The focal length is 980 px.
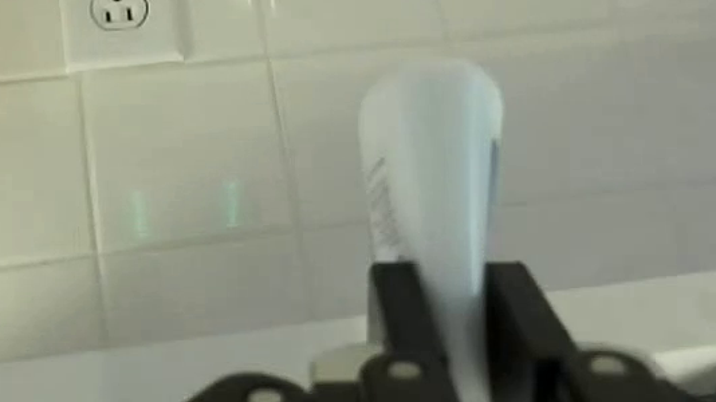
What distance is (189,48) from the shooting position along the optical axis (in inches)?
22.86

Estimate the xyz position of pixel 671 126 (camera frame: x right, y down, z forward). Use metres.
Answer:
(0.188, -0.045, 0.613)

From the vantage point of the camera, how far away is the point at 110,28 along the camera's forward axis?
57.4cm

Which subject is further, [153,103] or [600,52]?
[600,52]

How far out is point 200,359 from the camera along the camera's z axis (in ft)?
0.739

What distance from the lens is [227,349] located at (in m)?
0.227

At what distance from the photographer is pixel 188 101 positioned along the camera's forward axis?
1.867 feet

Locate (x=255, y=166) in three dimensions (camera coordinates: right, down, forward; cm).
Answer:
(-6.0, -2.0, 56.2)

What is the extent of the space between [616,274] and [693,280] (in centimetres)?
32.7

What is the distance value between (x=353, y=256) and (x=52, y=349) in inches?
6.73

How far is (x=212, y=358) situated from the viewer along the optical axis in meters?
0.226

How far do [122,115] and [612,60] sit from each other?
11.86 inches

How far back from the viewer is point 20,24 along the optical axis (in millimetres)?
569

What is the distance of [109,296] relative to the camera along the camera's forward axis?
52.3 centimetres

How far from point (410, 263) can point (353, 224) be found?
39.2 centimetres

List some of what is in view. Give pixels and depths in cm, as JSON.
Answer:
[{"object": "bottle", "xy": [435, 148], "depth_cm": 17.3}]

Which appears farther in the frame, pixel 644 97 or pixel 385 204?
pixel 644 97

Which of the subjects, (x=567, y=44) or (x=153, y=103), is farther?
(x=567, y=44)
